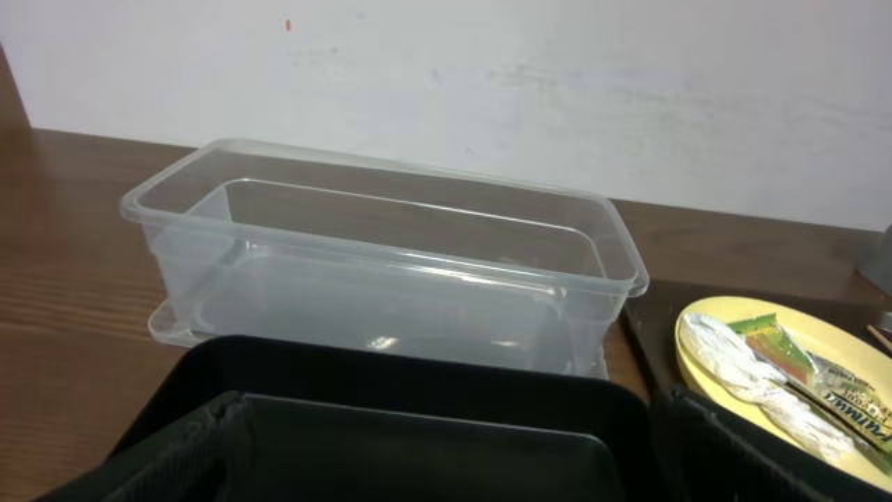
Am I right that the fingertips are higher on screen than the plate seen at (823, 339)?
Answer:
No.
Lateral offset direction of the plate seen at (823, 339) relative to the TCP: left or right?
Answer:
Right!
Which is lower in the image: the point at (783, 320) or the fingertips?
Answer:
The fingertips.
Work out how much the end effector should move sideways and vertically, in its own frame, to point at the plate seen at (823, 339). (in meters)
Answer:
0.315 m right, 0.160 m down.
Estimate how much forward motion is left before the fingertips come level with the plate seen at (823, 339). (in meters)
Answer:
About 0.237 m.
